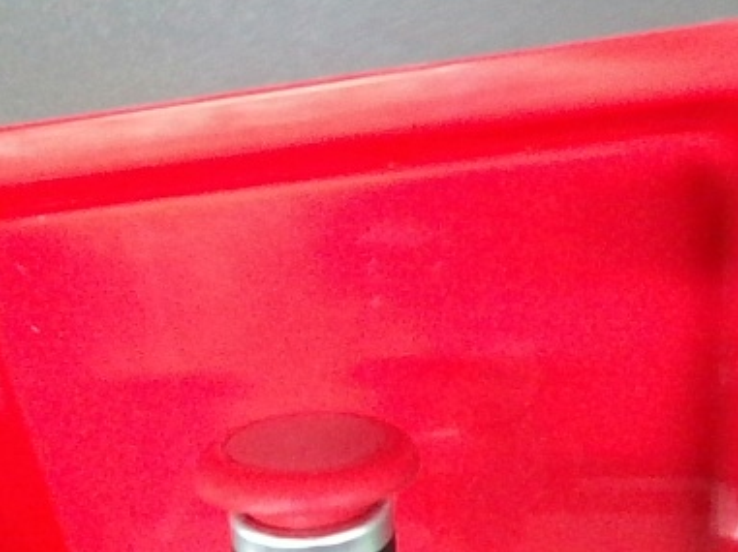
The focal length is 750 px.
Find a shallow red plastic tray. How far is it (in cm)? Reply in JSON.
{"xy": [591, 264], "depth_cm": 20.3}
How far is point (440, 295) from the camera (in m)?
0.21
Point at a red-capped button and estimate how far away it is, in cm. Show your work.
Location: (295, 469)
Edge pixels: (200, 471), (415, 471)
Span in the image = 415 - 200 = 215 px
True span ≈ 4.0 cm
Distance from the camera = focal length * true span / span in the image = 750 * 4.0 / 215 = 14.0 cm
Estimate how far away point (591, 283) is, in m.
0.20
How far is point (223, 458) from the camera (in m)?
0.14
